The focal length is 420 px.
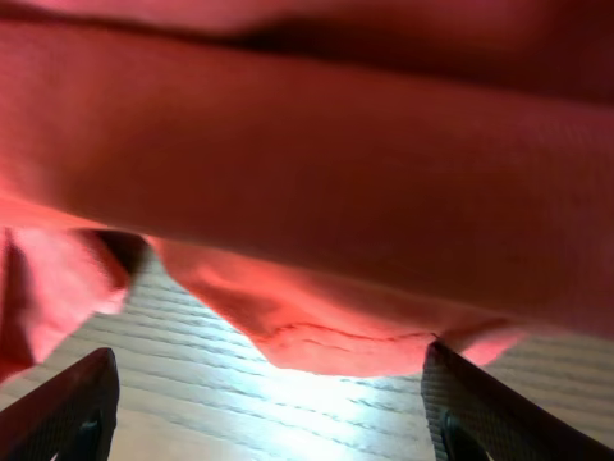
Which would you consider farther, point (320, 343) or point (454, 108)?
point (320, 343)

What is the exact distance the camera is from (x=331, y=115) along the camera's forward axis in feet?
0.239

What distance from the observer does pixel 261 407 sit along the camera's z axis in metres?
0.141

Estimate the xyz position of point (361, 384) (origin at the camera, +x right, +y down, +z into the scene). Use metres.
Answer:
(0.017, 0.048, 0.131)

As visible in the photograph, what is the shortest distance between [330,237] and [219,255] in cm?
3.0

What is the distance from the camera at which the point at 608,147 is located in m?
0.071

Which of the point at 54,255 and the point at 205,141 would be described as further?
the point at 54,255

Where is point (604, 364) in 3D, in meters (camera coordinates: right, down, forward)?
(0.078, 0.035, 0.117)

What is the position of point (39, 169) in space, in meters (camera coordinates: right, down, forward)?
(-0.054, -0.012, 0.078)

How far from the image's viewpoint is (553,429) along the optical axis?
0.063 meters

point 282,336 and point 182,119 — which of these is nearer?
point 182,119

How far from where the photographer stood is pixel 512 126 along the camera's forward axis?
0.071 metres

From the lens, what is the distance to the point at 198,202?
0.254ft

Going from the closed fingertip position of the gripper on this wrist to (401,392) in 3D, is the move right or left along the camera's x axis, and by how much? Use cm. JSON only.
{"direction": "right", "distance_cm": 3.8}

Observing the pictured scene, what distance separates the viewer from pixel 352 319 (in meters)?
0.098

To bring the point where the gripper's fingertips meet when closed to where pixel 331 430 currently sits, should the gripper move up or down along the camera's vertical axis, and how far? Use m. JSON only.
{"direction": "down", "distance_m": 0.032}

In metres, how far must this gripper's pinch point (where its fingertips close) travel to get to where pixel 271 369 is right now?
0.042

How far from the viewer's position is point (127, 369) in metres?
0.145

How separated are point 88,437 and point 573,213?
0.322ft

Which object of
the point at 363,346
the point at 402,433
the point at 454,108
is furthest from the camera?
the point at 402,433

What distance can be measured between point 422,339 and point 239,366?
0.210ft

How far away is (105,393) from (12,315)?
0.073 m

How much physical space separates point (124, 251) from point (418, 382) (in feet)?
0.325

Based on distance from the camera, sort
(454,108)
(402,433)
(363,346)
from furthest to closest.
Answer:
(402,433) > (363,346) > (454,108)

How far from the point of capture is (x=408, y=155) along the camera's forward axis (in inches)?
2.88

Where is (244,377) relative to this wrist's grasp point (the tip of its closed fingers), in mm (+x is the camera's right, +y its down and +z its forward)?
(-12, 15, 43)

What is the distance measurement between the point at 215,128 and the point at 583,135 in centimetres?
6.1
